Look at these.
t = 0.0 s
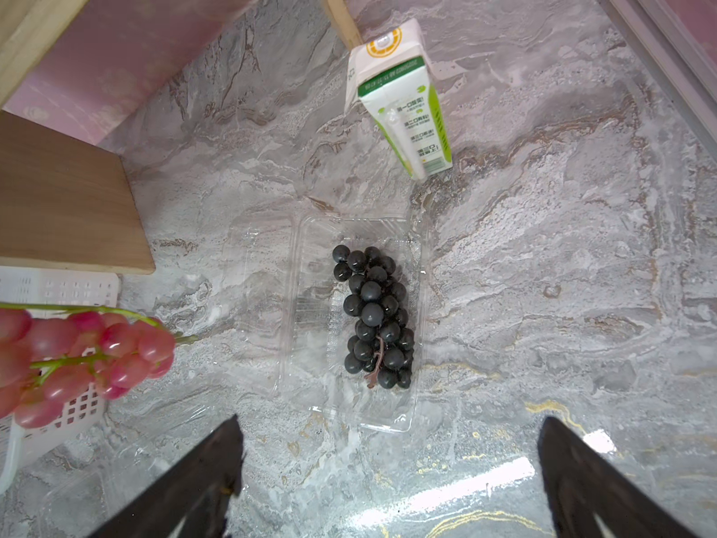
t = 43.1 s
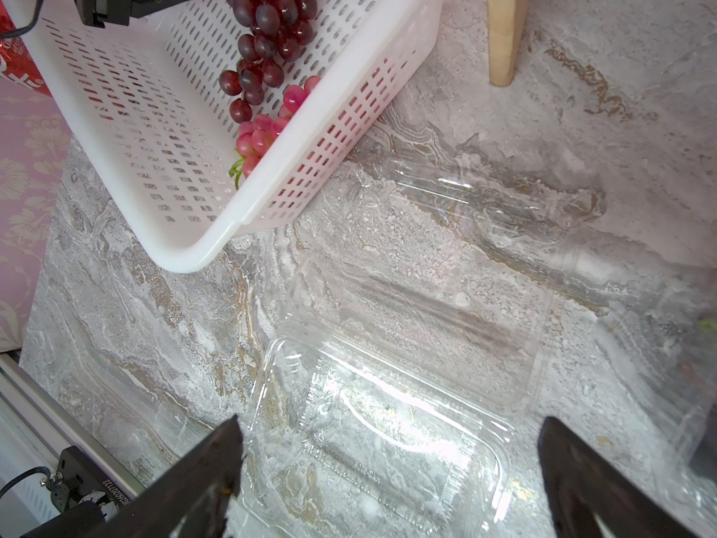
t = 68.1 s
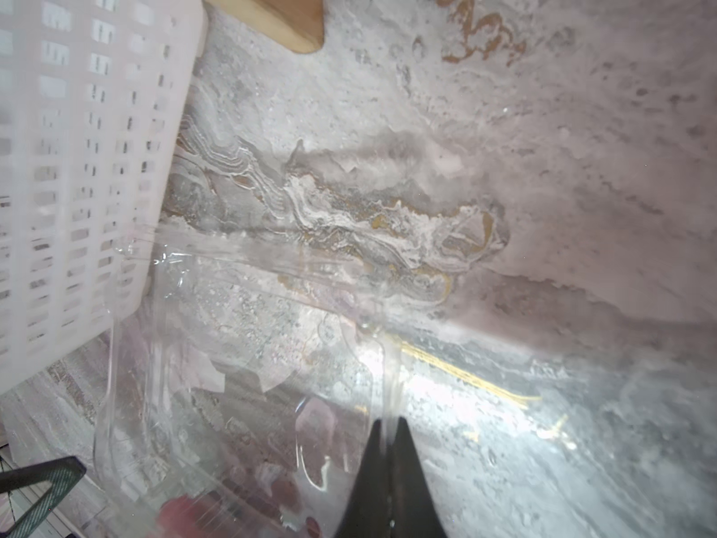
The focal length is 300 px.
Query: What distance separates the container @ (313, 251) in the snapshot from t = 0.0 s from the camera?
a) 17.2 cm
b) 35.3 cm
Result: b
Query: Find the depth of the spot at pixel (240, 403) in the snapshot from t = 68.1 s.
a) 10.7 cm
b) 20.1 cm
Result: b
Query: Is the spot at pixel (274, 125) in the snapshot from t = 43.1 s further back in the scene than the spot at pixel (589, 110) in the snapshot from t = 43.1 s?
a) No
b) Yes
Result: b
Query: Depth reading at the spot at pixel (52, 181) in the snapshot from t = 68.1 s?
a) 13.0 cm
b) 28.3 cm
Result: a
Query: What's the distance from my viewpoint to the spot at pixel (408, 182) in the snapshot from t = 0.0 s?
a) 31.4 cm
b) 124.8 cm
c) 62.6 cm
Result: a
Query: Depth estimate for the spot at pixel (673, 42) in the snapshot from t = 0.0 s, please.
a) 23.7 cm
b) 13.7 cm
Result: a
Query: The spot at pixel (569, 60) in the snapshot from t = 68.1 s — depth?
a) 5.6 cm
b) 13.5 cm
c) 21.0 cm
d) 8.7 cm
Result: d
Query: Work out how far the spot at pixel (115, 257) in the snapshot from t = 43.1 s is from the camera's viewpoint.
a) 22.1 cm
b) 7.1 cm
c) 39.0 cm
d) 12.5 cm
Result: c
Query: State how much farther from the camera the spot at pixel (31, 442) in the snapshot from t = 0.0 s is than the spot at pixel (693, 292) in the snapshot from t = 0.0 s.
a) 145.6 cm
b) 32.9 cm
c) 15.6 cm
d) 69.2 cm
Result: c
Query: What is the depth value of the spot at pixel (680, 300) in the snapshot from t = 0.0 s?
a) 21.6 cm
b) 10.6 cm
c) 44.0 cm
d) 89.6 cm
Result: a
